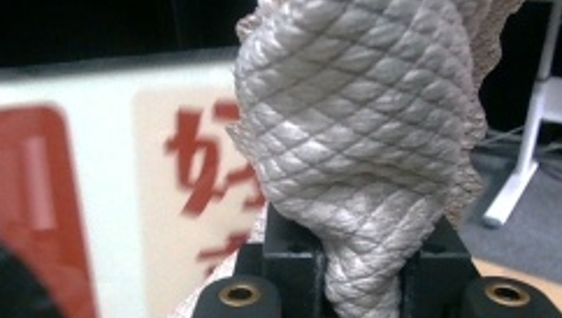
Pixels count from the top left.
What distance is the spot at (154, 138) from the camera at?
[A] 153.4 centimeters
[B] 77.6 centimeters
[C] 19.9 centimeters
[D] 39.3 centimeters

[C] 19.9 centimeters

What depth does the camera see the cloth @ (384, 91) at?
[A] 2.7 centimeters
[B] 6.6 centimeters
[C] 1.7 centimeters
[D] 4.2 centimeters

[B] 6.6 centimeters

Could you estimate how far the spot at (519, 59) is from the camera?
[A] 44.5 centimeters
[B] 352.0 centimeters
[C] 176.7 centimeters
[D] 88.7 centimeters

[C] 176.7 centimeters

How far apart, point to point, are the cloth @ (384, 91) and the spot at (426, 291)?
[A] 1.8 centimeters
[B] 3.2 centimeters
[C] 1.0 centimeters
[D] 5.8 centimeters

[B] 3.2 centimeters

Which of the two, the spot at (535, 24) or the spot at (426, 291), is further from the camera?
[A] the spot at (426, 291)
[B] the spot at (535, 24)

[B] the spot at (535, 24)

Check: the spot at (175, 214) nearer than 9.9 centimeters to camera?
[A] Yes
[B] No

[B] No

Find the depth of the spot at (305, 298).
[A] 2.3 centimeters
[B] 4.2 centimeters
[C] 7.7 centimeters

[C] 7.7 centimeters

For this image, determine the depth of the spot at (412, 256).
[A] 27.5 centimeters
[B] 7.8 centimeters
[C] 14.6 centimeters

[B] 7.8 centimeters

